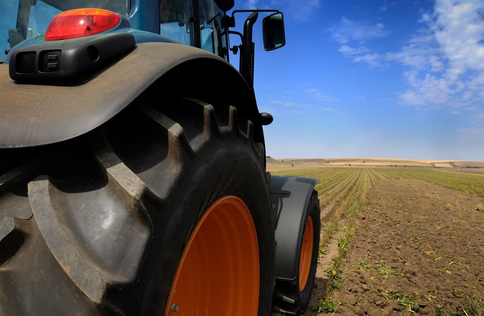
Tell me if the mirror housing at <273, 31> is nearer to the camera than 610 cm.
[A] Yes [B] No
A
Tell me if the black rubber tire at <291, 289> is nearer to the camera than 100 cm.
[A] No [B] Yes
A
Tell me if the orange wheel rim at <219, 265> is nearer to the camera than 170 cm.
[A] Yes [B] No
B
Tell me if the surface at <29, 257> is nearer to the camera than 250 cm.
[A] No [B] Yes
B
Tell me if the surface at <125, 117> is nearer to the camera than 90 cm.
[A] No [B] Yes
A
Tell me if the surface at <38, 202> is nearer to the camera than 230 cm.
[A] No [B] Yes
B
